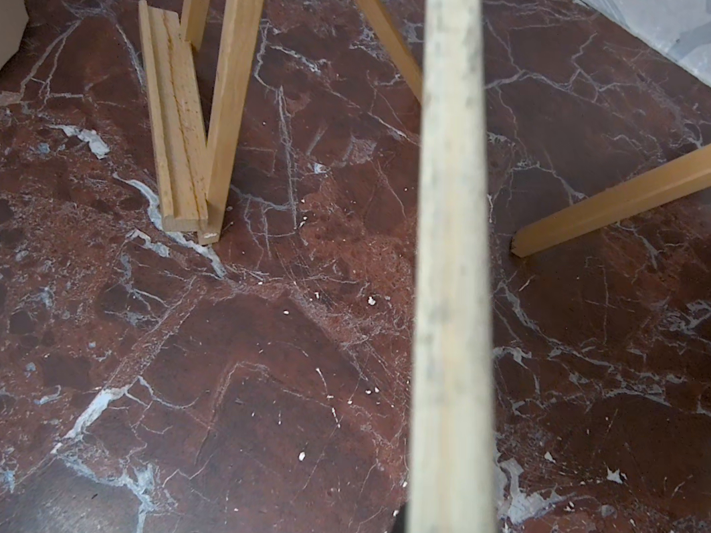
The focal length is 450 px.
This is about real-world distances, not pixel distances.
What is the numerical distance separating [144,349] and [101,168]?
0.500ft

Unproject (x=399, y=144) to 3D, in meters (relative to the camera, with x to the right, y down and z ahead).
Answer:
(0.043, -0.105, 0.416)

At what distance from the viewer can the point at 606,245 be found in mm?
368

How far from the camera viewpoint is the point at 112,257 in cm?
38.5

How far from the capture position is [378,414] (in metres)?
0.330

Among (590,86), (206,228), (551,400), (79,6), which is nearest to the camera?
(551,400)

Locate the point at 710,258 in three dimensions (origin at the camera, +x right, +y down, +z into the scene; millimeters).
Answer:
(324, -7, 359)

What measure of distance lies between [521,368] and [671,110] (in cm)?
31.7

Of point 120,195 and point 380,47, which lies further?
point 380,47

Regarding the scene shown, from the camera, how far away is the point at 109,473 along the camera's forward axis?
0.329 m

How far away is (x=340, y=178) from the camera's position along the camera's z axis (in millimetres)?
404

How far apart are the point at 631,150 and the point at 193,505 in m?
0.459

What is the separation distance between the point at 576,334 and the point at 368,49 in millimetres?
326

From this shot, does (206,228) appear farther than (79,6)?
No

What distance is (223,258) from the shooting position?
1.249 ft

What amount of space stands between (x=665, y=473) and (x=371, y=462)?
220mm

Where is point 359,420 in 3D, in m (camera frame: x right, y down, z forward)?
(0.005, 0.103, 0.329)

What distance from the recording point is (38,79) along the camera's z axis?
17.76 inches

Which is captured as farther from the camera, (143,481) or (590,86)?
(590,86)

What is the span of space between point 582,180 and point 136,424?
0.402m

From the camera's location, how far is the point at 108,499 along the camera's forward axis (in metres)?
0.323

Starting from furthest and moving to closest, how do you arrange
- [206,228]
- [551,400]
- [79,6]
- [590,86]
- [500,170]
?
[79,6], [590,86], [500,170], [206,228], [551,400]

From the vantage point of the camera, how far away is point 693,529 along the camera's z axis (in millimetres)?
285
